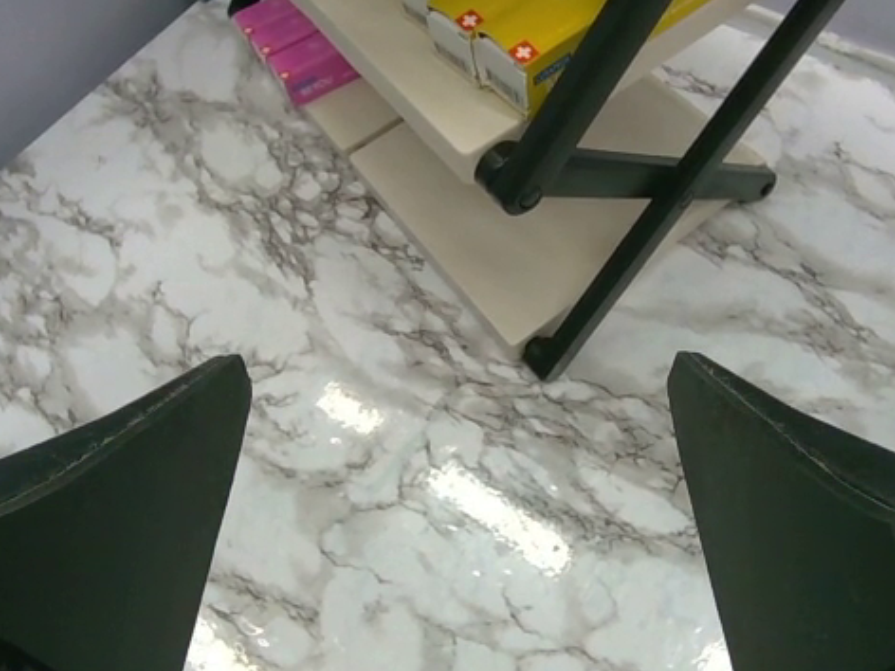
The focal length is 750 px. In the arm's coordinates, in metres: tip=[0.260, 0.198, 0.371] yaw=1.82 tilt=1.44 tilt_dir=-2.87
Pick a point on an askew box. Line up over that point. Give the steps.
Askew box: at (524, 50)
Spot straight below the gripper: (554, 622)
Gap right in the picture: about 0.013 m (as if seen from straight overhead; perspective puts the point's pixel left of the landing spot)
Gap up in the picture: about 0.185 m
Picture right, in the arm's axes = (cos(yaw), sin(yaw)) = (cos(1.82), sin(1.82)) = (-0.247, 0.969)
Picture up, in the arm's axes = (-sin(yaw), cos(yaw)) = (-0.969, -0.247)
Move = gap right * picture right + gap up * picture up = 0.013 * (-0.247, 0.969) + 0.185 * (-0.969, -0.247) = (-0.182, -0.033) m
Target = tip + move = (0.260, 0.198) + (-0.182, -0.033) = (0.078, 0.165) m
Distance to move = sqrt((-0.182)^2 + (-0.033)^2) = 0.185 m
Lined up before moving (within 0.02 m)? 0.185 >= 0.02, so no
